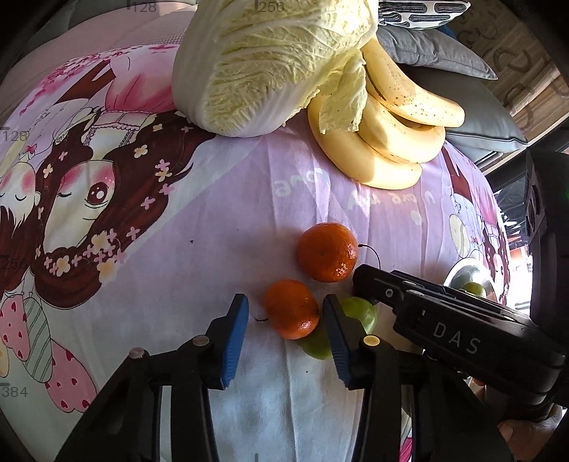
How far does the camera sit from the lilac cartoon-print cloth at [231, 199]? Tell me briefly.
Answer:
14.9 cm from the camera.
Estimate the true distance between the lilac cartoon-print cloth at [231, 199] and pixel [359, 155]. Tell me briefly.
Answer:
I get 11.5 cm.
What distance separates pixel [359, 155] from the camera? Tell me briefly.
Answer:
Maybe 17.0 cm.
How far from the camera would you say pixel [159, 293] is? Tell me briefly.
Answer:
Looks like 12.0 cm.
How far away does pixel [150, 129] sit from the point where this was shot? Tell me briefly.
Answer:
About 14.6 cm.
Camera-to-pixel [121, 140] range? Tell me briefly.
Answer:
About 13.4 cm.
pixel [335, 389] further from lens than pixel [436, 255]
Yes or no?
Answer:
no
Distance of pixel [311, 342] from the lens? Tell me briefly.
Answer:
Looks like 12.4 cm.
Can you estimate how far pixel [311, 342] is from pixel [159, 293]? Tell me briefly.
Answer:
Best guess: 10.0 cm.
